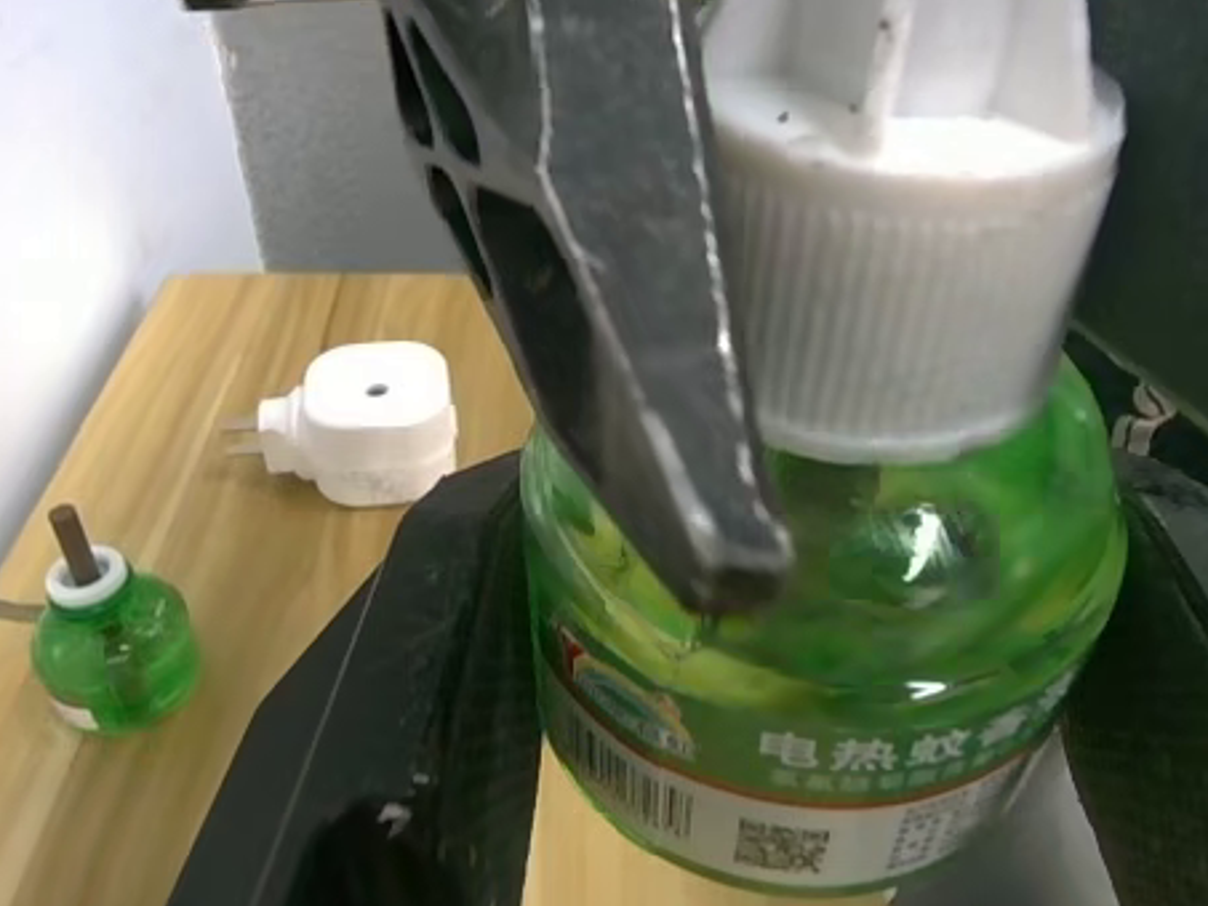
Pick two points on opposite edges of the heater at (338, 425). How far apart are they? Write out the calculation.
Real size ~ 6.2 cm
Edge pixels: (338, 347), (338, 504)
Size in pixels = 504 - 347 = 157 px
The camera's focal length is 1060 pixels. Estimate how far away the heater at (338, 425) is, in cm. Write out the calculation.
Distance from the camera = focal length * real size / size in pixels = 1060 * 6.2 / 157 = 41.9 cm
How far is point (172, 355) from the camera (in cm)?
48.6
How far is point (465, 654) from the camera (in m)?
0.06
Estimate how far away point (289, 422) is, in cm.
39.8
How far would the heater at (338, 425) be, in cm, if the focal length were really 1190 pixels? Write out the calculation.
Distance from the camera = focal length * real size / size in pixels = 1190 * 6.2 / 157 = 47.0 cm
